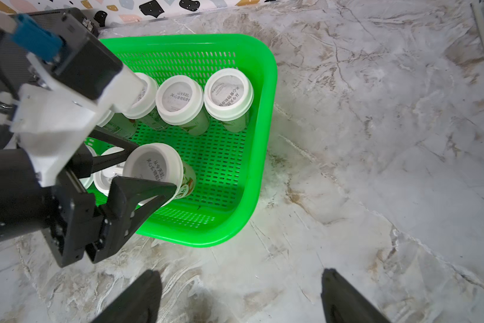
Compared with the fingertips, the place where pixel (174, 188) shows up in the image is higher.
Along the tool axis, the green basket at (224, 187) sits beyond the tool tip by 21 centimeters.
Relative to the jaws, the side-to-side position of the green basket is 3 centimeters left.
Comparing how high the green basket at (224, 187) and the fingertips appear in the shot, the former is higher.
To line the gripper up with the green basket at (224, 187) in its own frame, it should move 3 centimeters left and 8 centimeters down.
